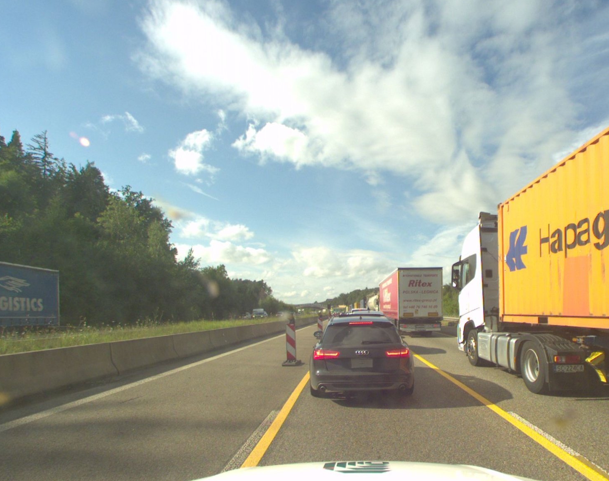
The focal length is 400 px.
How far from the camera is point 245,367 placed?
36.5 feet

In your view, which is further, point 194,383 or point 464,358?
point 464,358

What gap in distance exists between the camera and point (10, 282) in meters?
22.1

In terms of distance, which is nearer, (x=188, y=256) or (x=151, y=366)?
(x=151, y=366)

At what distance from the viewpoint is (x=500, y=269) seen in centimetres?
848

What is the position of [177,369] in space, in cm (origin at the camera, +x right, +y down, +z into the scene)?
(-345, 352, 1110)

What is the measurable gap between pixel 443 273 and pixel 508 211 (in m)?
14.3

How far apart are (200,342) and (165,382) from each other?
24.3 ft

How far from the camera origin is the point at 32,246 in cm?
4040

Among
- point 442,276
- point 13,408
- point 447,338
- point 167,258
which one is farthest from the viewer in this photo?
point 167,258

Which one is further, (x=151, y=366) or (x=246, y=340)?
(x=246, y=340)

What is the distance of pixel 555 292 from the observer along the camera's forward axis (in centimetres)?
606

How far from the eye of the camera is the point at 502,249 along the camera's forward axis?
330 inches

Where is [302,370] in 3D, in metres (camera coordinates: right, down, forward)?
(-0.05, 3.36, 10.21)

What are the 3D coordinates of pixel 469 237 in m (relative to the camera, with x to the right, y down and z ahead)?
(4.64, -0.07, 10.97)

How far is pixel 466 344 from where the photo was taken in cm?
1091

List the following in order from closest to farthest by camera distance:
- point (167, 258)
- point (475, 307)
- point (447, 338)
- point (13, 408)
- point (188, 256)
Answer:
1. point (13, 408)
2. point (475, 307)
3. point (447, 338)
4. point (167, 258)
5. point (188, 256)

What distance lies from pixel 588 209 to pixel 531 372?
10.4 feet

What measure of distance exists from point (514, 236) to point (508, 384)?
2.97m

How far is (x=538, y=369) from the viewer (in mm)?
6739

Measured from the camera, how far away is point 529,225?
7.16 m

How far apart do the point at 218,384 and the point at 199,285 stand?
73678 millimetres

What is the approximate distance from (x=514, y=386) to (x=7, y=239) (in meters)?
43.4
